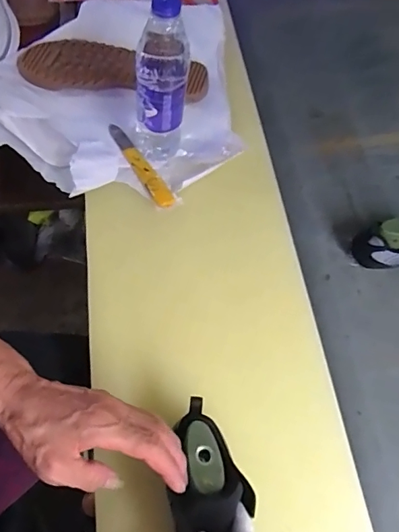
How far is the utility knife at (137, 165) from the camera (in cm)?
63.1
